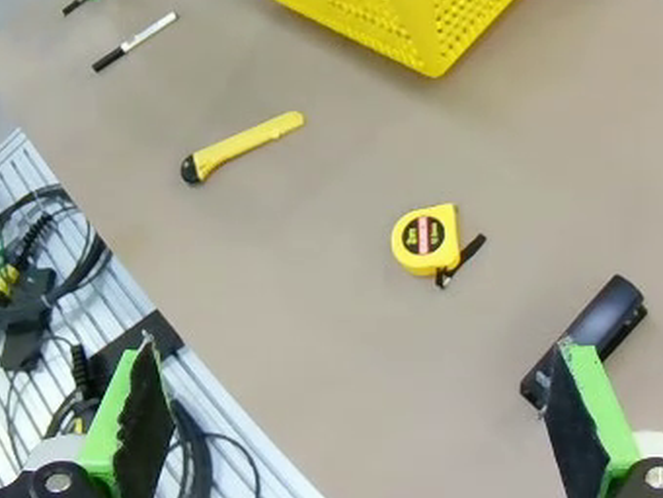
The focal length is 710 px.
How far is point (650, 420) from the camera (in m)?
0.480
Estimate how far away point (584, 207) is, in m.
0.602
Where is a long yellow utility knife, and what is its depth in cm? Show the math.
Pixel: (197, 166)
Endpoints: (182, 176), (298, 111)
Apparent span = sqrt((298 - 182)^2 + (176 - 111)^2) = 133 px
Actual span: about 14.2 cm
Distance = focal length * actual span / apparent span = 710 * 14.2 / 133 = 75.8 cm
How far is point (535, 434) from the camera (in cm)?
50.3
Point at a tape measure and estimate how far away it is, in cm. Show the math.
Pixel: (426, 233)
Endpoints: (407, 269), (456, 219)
Apparent span = sqrt((456 - 407)^2 + (269 - 219)^2) = 70 px
Actual span: about 6.1 cm
Distance = focal length * actual span / apparent span = 710 * 6.1 / 70 = 61.9 cm
